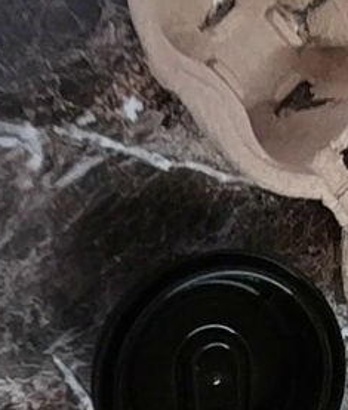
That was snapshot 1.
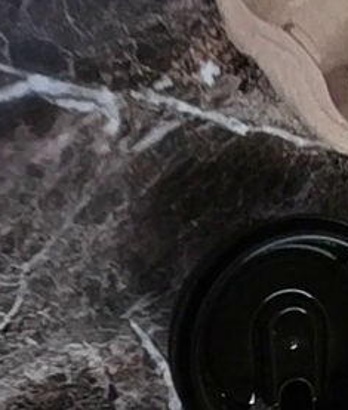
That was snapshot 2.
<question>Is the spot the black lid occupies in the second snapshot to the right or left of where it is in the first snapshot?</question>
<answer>right</answer>
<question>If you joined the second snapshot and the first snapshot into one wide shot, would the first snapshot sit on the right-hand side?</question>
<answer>yes</answer>
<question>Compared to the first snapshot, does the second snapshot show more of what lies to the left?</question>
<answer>yes</answer>
